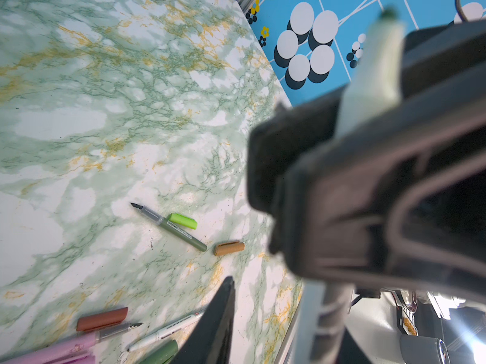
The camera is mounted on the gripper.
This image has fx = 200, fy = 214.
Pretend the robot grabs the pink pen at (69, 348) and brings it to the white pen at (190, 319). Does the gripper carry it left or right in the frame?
Right
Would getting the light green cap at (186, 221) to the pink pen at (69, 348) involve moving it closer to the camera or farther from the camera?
Closer
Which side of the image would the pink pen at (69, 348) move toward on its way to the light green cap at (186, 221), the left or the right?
Right
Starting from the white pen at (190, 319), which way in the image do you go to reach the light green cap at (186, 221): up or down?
Up
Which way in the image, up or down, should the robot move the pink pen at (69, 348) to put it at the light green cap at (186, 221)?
Up
